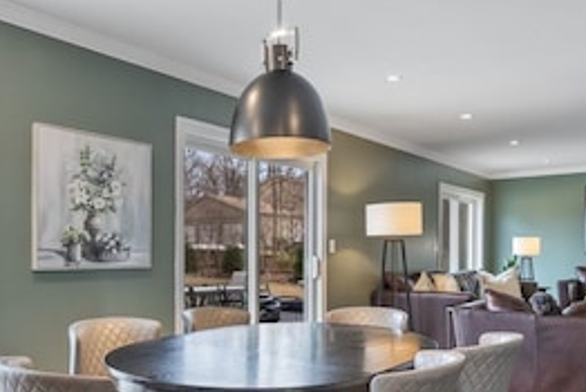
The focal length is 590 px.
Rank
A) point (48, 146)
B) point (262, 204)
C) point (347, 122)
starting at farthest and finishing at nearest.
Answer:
point (347, 122) > point (262, 204) > point (48, 146)

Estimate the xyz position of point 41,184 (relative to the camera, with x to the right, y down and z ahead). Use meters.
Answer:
(-1.36, -0.05, 3.09)

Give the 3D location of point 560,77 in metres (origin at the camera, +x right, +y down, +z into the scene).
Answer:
(1.92, -0.84, 4.52)

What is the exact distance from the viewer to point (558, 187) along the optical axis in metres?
9.33

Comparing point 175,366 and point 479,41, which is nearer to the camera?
point 175,366

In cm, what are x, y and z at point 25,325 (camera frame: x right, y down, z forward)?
(-143, 70, 300)

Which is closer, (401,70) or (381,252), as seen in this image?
(401,70)

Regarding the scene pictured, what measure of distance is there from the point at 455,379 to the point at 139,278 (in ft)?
7.79

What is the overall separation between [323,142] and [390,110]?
3.16 m

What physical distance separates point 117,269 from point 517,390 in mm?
2910

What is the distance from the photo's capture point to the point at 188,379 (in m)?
1.74

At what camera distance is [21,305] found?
299 cm

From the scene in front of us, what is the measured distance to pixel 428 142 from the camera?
7115 mm

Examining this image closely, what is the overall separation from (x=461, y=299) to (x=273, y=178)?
2208 mm

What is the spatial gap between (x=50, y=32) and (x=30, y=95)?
37 cm

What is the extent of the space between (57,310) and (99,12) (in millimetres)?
1622

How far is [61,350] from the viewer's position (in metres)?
3.17

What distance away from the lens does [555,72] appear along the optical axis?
174 inches

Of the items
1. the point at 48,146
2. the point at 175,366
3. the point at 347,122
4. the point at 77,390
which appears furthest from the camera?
the point at 347,122

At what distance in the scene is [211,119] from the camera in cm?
435

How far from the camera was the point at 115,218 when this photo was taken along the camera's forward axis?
348 centimetres

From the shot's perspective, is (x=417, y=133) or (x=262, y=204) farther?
(x=417, y=133)

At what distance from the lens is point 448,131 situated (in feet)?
21.3
